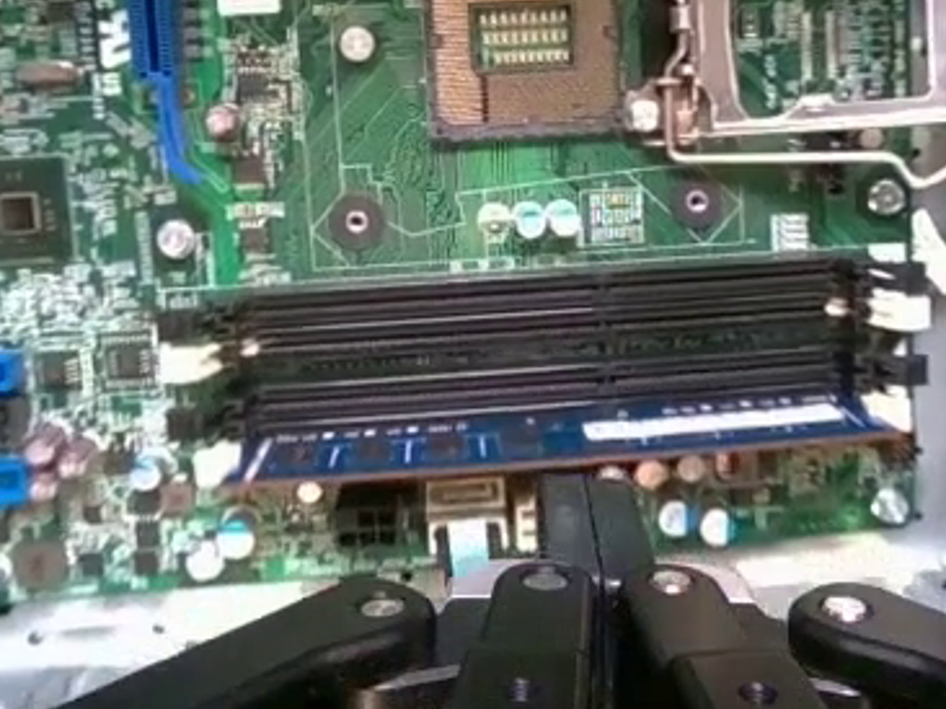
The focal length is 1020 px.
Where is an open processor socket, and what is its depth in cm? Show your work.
Pixel: (523, 32)
Endpoints: (426, 44), (617, 34)
Size in the image = √((617 − 426)² + (44 − 34)²) = 191 px
Real size ≈ 4.1 cm
Depth = focal length × real size / size in the image = 1020 × 4.1 / 191 = 21.9 cm
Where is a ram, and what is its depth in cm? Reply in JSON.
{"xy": [562, 438], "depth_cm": 21.1}
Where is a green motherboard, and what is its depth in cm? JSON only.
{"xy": [357, 122], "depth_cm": 22.1}
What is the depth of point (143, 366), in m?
0.223
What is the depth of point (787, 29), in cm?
22.5
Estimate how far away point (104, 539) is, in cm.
22.8
